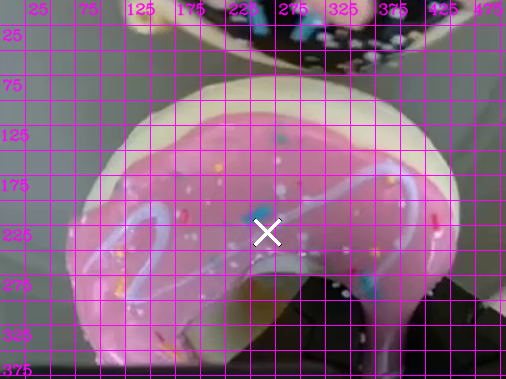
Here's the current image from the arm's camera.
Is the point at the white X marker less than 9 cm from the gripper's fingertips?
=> yep
